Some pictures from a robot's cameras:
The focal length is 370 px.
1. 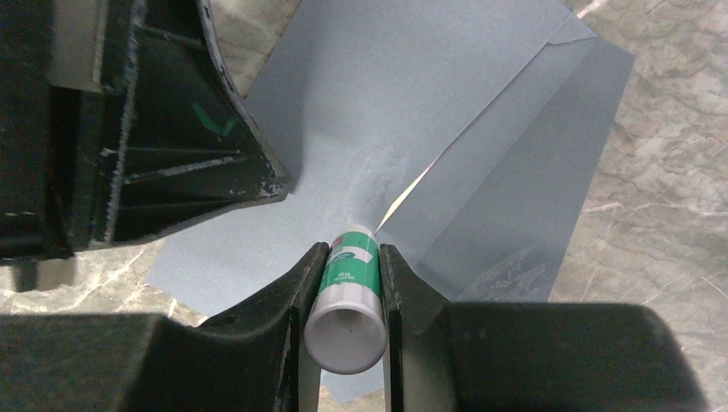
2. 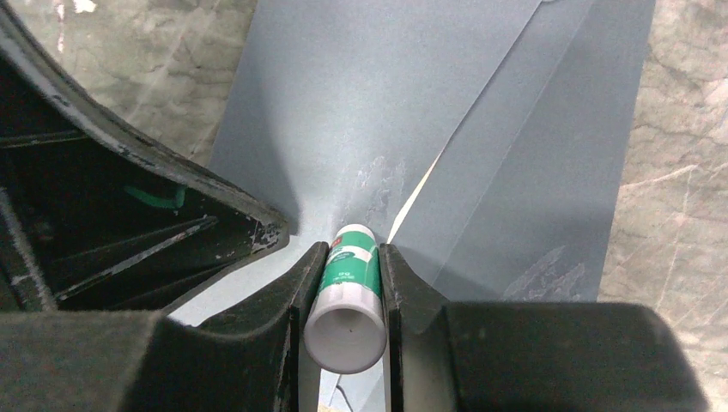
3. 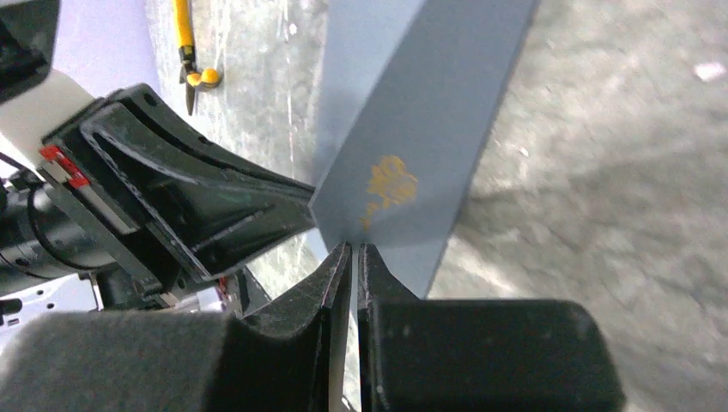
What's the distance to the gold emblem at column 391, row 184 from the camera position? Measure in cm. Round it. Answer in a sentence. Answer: The gold emblem at column 391, row 184 has a depth from the camera of 14cm.
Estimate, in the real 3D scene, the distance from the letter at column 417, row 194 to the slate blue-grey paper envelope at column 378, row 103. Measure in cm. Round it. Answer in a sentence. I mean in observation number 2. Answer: Measured in 3D, the distance from the letter at column 417, row 194 to the slate blue-grey paper envelope at column 378, row 103 is 4cm.
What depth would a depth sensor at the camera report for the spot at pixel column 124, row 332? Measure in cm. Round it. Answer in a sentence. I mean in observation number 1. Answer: The spot at pixel column 124, row 332 lies at roughly 3cm from the camera.
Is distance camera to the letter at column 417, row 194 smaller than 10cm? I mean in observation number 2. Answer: No
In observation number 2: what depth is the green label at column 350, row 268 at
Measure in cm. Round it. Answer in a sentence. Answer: The distance from the camera to the green label at column 350, row 268 is 11cm.
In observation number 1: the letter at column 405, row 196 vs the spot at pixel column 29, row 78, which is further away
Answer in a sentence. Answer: Seen from the camera, of the letter at column 405, row 196 and the spot at pixel column 29, row 78 the further one is the letter at column 405, row 196.
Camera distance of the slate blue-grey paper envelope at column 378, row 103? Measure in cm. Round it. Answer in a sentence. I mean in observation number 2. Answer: The slate blue-grey paper envelope at column 378, row 103 sits 15cm from the camera.
